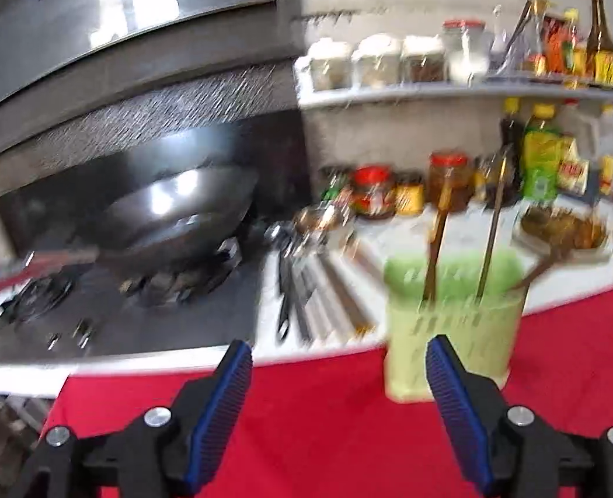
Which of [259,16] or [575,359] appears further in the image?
[259,16]

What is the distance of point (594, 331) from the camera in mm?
361

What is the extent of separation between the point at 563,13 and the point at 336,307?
0.82 meters

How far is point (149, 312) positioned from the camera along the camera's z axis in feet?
1.88

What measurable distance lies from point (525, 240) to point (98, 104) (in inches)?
35.49

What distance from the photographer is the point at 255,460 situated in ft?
1.04

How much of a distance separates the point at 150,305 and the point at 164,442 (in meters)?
0.58

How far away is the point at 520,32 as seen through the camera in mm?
537

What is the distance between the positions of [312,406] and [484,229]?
511mm

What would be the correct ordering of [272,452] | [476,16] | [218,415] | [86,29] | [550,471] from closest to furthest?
[550,471]
[218,415]
[272,452]
[86,29]
[476,16]

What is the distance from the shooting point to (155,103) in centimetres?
69.4

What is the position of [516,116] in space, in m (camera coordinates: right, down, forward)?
(0.478, -0.312, 0.688)

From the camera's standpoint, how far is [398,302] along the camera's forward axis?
1.003 feet

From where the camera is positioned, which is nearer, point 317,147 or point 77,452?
point 77,452

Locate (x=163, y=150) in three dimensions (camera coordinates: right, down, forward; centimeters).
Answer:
(-32.4, -21.9, 74.3)

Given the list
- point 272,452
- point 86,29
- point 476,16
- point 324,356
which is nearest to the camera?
point 272,452

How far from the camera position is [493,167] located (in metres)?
0.71

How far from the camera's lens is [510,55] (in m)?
0.57

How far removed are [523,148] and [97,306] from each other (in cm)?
98.6

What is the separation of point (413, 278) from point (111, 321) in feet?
1.68

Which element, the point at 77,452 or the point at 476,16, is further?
the point at 476,16

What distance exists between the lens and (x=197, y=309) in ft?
1.84

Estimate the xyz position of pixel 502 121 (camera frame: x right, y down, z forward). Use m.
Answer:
(0.443, -0.299, 0.700)
